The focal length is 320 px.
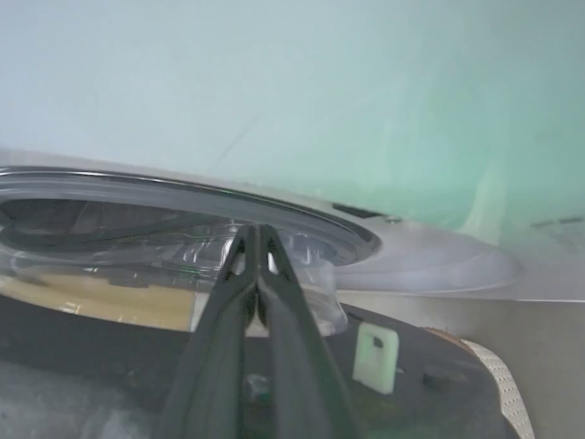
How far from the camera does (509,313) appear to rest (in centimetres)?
50.1

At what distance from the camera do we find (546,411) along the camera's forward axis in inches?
17.55

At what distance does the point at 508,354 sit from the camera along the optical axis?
49.2cm

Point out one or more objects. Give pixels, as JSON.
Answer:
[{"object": "glass bowl", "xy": [99, 275]}, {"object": "grey gasket", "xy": [150, 192]}]

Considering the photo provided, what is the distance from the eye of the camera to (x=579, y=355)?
1.432 ft

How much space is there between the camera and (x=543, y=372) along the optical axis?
0.459m

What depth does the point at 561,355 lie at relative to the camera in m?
0.449

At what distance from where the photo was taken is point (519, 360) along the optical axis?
1.578 ft
